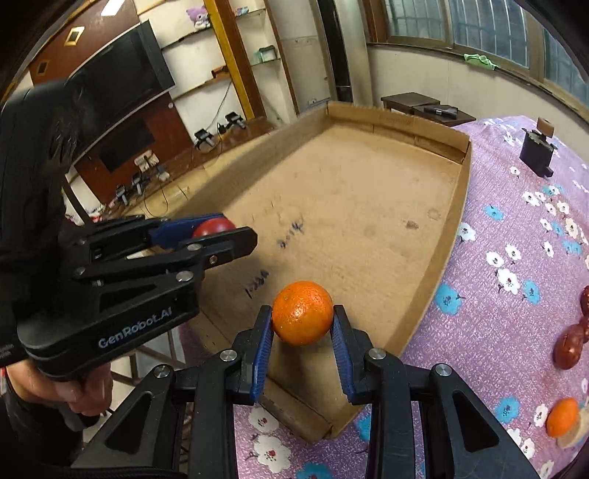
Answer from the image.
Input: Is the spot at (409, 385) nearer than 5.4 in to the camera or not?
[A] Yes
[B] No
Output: A
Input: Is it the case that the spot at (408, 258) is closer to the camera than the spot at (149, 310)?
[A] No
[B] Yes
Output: A
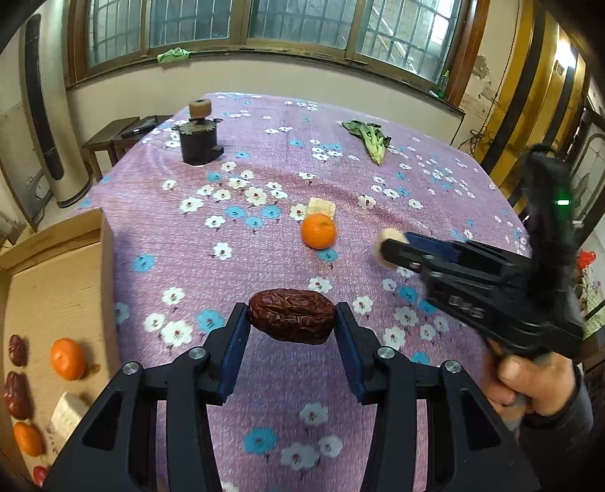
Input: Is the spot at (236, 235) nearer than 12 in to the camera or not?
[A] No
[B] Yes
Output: B
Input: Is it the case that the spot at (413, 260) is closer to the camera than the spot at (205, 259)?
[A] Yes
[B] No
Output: A
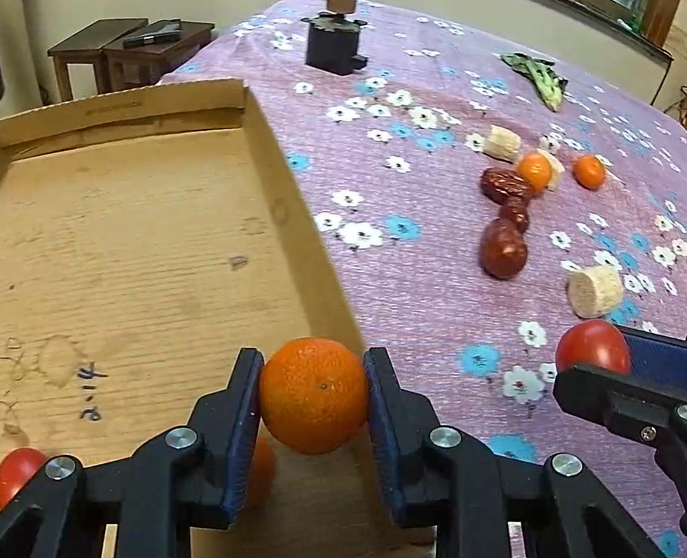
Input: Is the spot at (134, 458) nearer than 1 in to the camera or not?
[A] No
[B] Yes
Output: A
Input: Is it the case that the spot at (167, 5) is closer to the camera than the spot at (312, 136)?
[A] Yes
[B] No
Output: B
